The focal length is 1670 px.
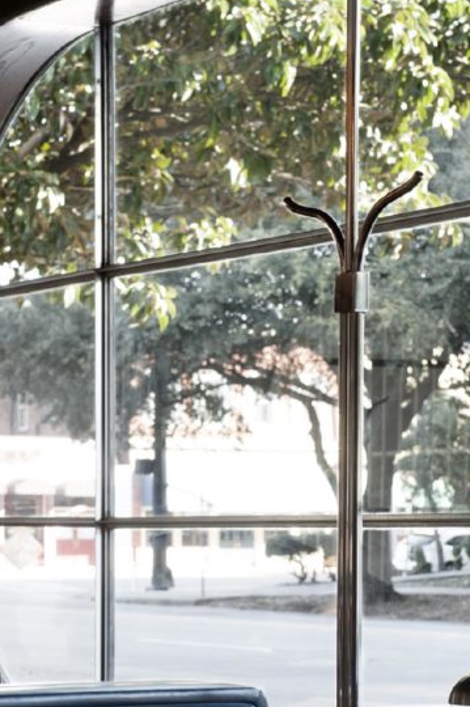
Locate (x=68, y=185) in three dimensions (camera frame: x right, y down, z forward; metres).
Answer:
(-0.56, -0.57, 5.68)

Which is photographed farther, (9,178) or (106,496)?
(9,178)

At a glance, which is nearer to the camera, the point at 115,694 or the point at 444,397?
the point at 115,694

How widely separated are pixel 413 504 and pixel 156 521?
1.50 metres

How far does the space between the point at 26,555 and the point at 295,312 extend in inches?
55.9

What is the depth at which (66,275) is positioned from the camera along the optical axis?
5031 mm

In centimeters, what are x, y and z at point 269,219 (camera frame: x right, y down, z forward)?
(13, -52, 649)

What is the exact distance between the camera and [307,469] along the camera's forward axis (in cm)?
608

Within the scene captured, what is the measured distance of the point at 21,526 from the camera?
523 cm

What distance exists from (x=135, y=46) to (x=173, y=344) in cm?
116

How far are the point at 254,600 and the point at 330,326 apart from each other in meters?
1.17

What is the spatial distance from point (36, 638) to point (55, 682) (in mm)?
2590

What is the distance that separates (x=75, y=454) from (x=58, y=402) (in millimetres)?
390

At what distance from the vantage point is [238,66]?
6.04 meters

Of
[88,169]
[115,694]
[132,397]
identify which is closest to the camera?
[115,694]

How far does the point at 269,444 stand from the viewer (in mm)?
6086

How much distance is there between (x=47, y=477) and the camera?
5.83 meters

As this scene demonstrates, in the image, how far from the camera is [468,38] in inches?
234

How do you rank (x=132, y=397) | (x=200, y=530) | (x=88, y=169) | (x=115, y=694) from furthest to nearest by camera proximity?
1. (x=132, y=397)
2. (x=88, y=169)
3. (x=200, y=530)
4. (x=115, y=694)

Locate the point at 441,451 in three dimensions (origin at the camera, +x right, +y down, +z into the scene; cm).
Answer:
(70, 33, 566)

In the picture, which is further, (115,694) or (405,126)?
(405,126)

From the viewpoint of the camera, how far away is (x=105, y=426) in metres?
4.84

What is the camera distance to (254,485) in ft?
19.8
